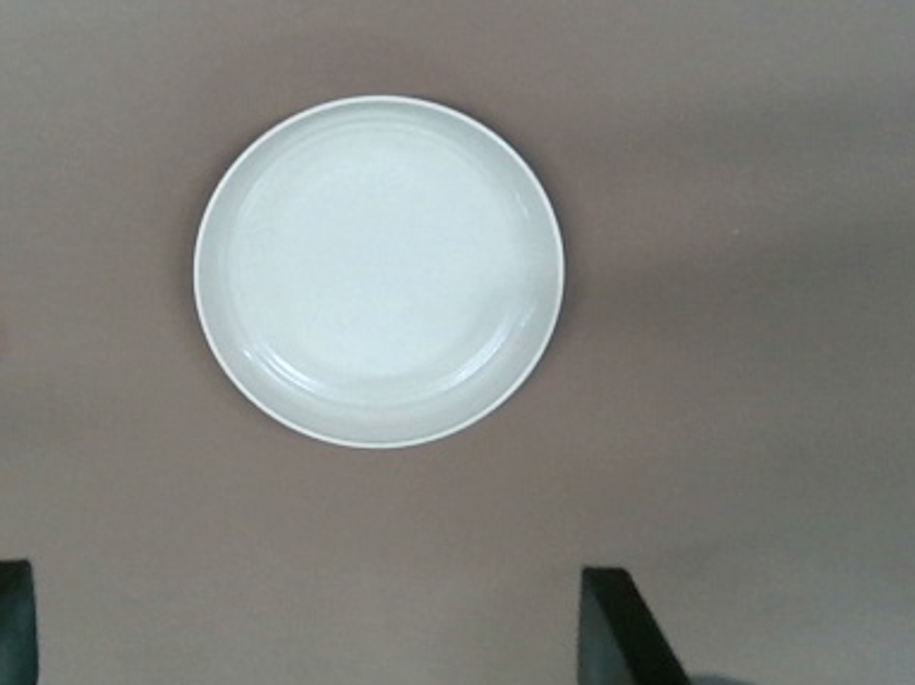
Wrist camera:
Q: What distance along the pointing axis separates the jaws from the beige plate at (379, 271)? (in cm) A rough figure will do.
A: 36
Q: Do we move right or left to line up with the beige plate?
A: right
